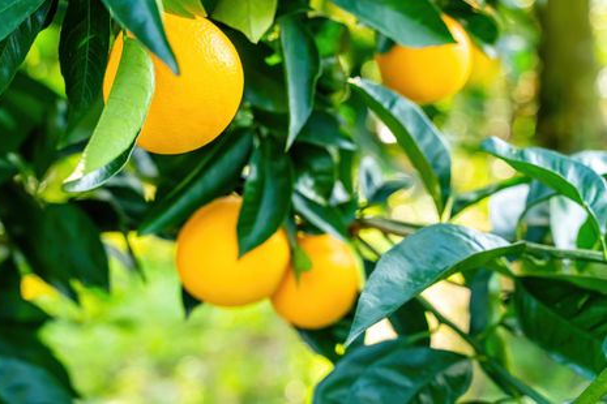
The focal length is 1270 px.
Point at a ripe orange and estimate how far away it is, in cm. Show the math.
Position in the image: (188, 90)
Edge pixels: (169, 153), (206, 20)
Span in the image = √((206 - 169)² + (153 - 20)²) = 138 px
Real span ≈ 7.5 cm
Distance = focal length × real span / span in the image = 1270 × 7.5 / 138 = 69.0 cm
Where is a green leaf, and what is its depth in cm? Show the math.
Position in the image: (422, 269)
Edge pixels: (347, 340), (494, 235)
Span in the image = √((494 - 347)² + (340 - 235)²) = 181 px
Real span ≈ 9.9 cm
Distance = focal length × real span / span in the image = 1270 × 9.9 / 181 = 69.5 cm
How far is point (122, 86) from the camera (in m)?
0.64
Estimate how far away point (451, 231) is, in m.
0.73
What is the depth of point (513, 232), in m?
0.94
